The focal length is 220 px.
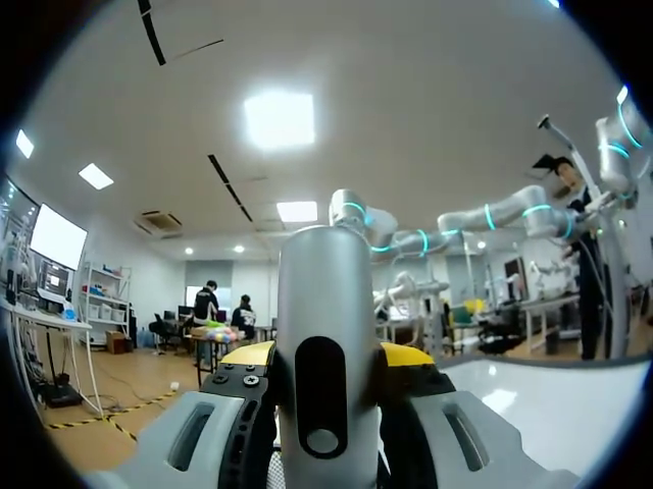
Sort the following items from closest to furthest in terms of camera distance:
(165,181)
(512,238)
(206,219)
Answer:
(165,181) → (206,219) → (512,238)

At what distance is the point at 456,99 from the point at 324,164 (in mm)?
1660

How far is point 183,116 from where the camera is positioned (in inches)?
54.53

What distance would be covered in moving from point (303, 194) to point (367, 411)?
3.05 metres

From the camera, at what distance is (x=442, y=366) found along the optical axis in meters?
0.57

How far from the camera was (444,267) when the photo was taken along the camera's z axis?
5194mm

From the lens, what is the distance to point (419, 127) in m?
1.83

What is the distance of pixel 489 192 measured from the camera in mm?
2818

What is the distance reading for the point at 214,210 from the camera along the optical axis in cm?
310.4

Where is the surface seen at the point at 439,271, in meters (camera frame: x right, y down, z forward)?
(2.827, 0.523, 5.173)

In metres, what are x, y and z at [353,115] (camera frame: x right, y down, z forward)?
(0.206, -1.277, 1.731)

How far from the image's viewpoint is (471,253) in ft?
14.74

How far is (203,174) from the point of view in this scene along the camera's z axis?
7.412 feet

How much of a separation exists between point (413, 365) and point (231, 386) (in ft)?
0.23

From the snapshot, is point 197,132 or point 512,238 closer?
point 197,132

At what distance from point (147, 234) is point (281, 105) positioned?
4212 millimetres

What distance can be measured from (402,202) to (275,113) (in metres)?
2.38

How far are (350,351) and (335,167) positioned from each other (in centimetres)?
261.2

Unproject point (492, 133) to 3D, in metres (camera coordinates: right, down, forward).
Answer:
(1.851, -1.358, 1.692)

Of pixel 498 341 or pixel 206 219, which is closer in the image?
pixel 498 341

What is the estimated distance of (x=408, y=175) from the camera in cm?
261.8

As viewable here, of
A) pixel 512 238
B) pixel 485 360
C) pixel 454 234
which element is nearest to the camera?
pixel 485 360

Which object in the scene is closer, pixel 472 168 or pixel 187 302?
pixel 472 168
